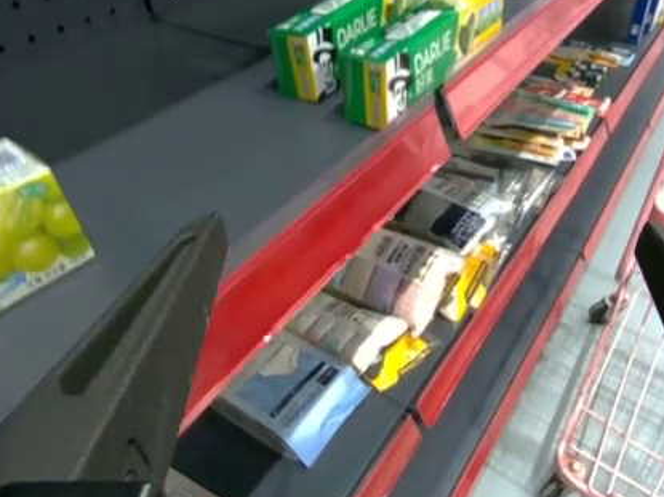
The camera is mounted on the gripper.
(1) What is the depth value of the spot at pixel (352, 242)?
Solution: 30.0 centimetres
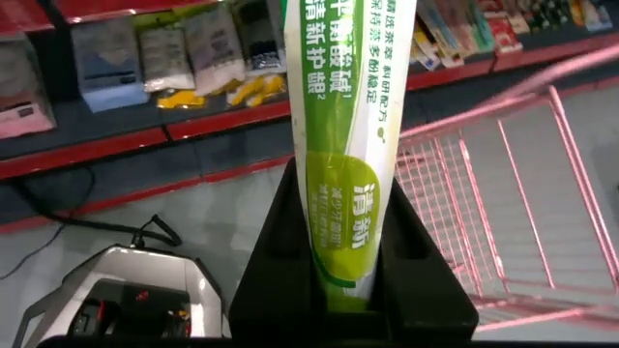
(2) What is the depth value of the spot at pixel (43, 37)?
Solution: 67.2 centimetres
